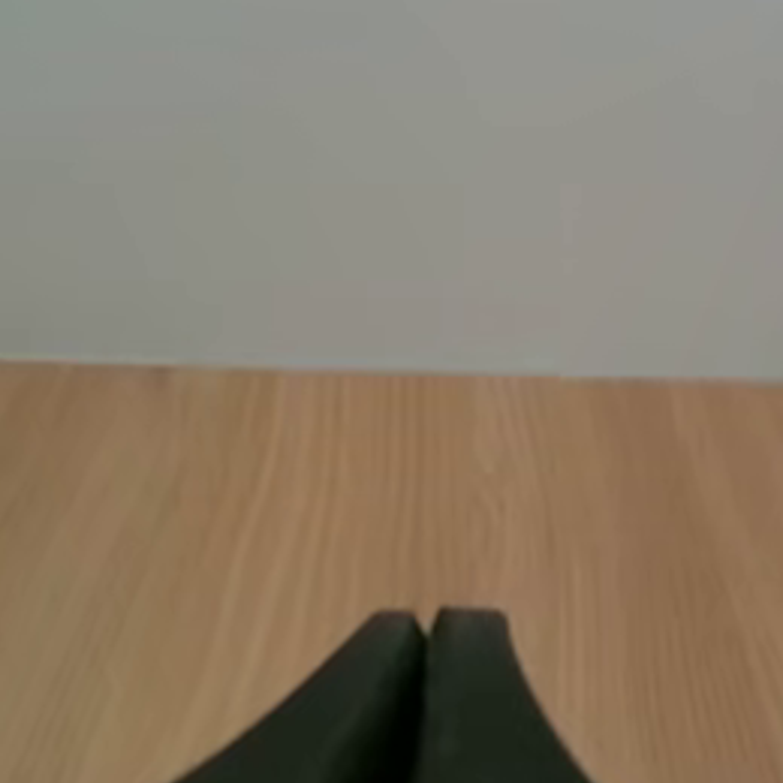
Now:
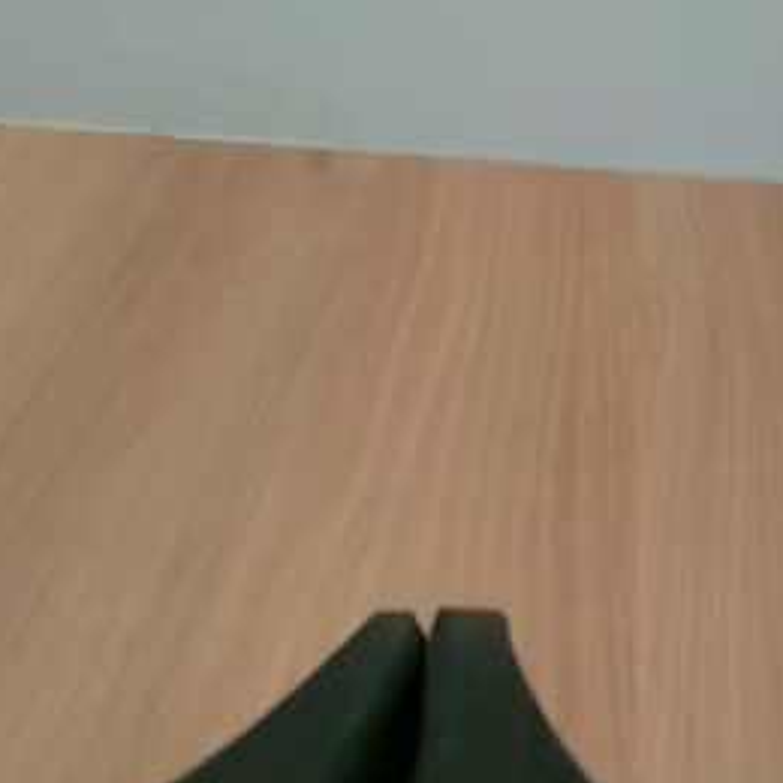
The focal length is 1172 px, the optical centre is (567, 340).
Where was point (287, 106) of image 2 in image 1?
[125, 323]
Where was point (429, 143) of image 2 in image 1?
[268, 353]
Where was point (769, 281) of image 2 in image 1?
[600, 475]
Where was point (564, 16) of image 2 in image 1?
[395, 230]
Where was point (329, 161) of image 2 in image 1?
[169, 375]
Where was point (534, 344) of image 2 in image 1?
[372, 553]
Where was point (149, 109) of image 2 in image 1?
out of view
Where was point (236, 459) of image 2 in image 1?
[65, 693]
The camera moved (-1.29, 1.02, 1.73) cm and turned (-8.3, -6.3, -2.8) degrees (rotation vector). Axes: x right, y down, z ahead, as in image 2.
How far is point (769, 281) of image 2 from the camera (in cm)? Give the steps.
Same point in image 1: (600, 475)
Lens distortion: small
Without the rotation = (600, 475) rotated by (8.3, 6.3, 2.8) degrees = (727, 310)
Shift in x = 727 - 769 = -42 px
Pixels from centre = 727 - 567 = 160 px
Depth = (focal length * move right - pixels from centre * move ahead) / shift = (1172 * (-1.29) - 160 * 1.73) / (-42) = (-1511.88 - 276.8) / (-42) = -1788.68 / (-42) = 42.6 cm
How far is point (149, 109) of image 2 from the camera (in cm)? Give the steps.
Same point in image 1: out of view, so can't triangulate
Depth ≈ 48.2 cm
